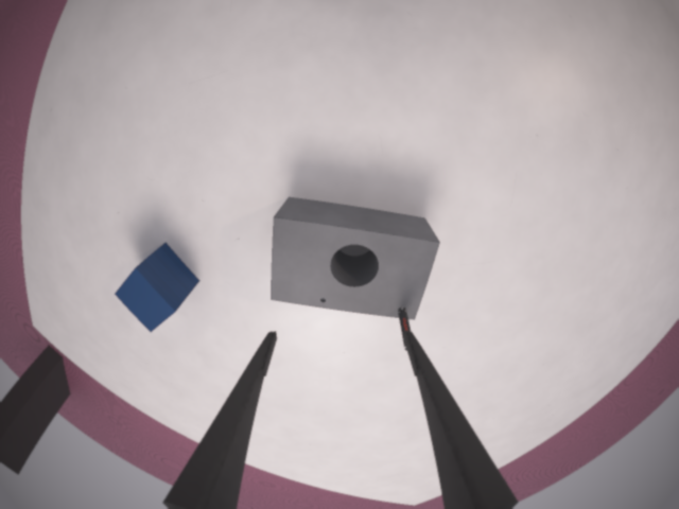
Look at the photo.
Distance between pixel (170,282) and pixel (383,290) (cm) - 21.7 cm
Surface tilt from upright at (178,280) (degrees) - 0°
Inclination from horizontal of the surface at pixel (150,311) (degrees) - 0°
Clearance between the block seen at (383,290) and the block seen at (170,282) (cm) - 10.6 cm
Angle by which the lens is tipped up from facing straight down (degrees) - 27°
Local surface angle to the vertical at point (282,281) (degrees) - 90°
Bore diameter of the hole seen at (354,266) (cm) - 3.9 cm
